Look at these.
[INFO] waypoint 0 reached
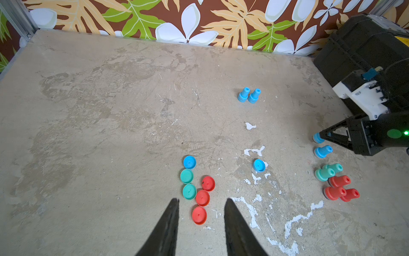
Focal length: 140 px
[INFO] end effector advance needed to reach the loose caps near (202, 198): 4.7 inches.
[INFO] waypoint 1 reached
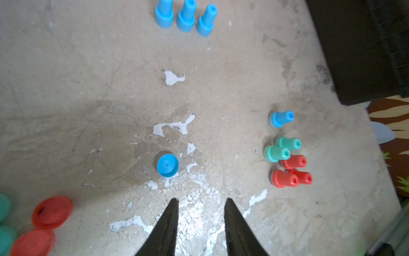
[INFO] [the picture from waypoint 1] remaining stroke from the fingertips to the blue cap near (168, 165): 3.0 inches.
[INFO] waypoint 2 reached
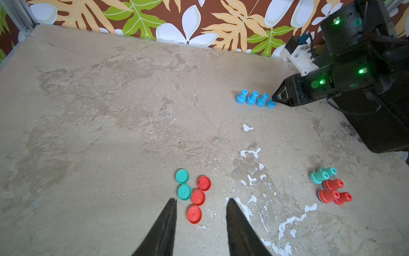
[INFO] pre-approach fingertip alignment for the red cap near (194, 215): 0.6 inches to the left, 6.3 inches down.
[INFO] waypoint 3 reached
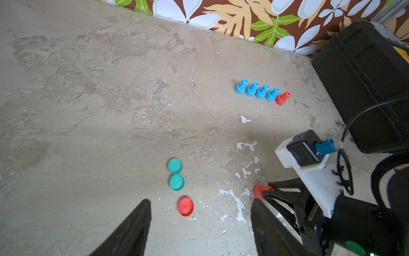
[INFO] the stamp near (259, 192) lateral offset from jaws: 4.4 inches to the right.
